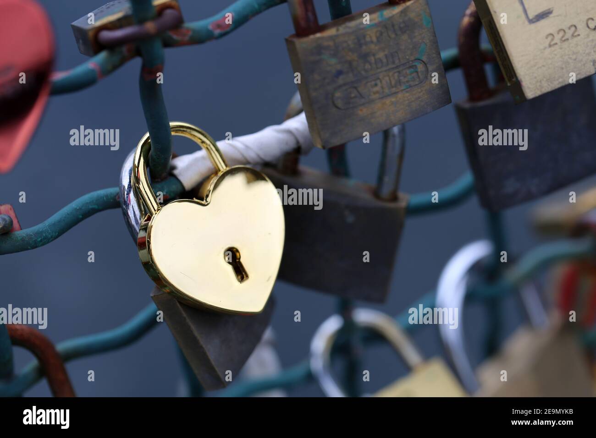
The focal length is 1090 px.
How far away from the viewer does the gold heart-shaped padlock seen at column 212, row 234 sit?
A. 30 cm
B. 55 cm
A
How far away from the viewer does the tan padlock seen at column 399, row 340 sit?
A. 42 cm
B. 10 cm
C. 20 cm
A
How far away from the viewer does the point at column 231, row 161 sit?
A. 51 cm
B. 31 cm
B
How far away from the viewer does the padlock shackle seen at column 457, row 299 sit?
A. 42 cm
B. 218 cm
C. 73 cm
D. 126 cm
A
